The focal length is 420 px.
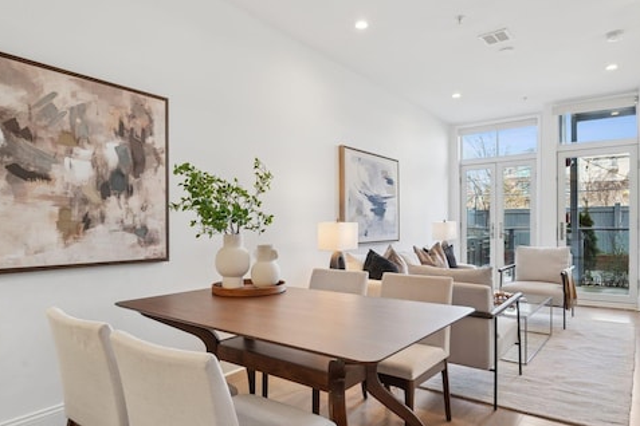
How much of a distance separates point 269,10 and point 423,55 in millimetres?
1788

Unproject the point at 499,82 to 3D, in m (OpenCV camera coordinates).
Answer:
(2.28, -1.66, 5.28)

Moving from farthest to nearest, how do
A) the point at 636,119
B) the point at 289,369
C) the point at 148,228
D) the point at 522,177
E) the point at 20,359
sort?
the point at 522,177, the point at 636,119, the point at 148,228, the point at 20,359, the point at 289,369

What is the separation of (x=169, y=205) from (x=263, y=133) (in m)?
1.16

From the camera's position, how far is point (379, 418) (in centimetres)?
257

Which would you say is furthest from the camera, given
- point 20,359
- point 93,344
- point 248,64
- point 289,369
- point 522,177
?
point 522,177

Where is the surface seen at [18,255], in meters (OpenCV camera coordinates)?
(-1.55, 0.22, 2.22)

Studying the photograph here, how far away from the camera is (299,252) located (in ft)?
13.1

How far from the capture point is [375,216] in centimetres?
510

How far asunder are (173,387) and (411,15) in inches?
137

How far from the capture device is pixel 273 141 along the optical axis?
12.4 feet

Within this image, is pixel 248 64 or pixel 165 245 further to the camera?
pixel 248 64

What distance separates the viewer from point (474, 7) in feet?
11.3

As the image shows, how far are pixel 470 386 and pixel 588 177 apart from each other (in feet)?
14.7

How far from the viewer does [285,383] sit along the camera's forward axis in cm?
312

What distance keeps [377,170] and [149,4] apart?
3102 mm

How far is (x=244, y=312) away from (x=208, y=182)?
734 millimetres

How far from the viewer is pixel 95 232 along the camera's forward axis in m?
2.53

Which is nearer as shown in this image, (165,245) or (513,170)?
(165,245)

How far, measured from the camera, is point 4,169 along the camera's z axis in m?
2.17

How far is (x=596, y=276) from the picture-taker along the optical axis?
5.94 m

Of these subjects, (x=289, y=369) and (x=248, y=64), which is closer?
(x=289, y=369)

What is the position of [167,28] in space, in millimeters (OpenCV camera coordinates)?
(-1051, -1272, 2961)
